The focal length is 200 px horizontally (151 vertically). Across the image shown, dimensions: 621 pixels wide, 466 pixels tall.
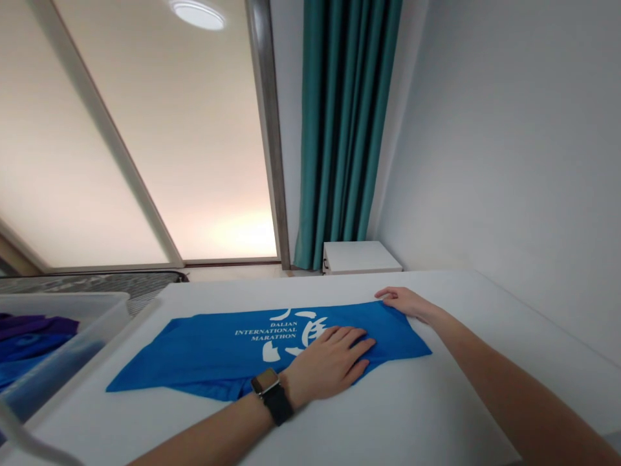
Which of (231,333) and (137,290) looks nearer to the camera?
(231,333)

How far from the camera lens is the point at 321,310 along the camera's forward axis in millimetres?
456

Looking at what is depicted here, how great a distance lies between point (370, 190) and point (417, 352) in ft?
3.653

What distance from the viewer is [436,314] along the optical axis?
12.55 inches

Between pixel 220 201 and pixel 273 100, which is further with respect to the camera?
pixel 220 201

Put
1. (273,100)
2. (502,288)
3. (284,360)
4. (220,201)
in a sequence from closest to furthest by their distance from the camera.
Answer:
(284,360) → (502,288) → (273,100) → (220,201)

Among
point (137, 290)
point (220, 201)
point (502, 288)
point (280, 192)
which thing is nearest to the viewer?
point (502, 288)

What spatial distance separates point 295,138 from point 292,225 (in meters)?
0.705

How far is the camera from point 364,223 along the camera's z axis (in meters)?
1.369

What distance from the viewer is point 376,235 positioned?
5.058ft

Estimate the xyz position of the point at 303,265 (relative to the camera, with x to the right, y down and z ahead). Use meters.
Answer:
(-0.040, 0.342, 1.666)

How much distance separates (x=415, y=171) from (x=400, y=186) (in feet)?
0.482

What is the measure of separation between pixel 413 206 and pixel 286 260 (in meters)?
1.181

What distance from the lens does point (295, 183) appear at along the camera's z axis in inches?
50.28

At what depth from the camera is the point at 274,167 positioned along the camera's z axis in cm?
127.2

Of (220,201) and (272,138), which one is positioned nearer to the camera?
(272,138)

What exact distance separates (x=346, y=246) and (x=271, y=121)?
1.044 m

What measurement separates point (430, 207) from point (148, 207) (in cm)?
181.9

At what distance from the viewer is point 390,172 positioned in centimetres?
126.3

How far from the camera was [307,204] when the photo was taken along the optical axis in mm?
1305

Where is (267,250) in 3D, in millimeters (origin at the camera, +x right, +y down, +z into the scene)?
(-366, 203, 1922)

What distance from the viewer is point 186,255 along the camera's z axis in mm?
1959

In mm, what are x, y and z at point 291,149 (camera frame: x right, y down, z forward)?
(-95, -617, 1179)
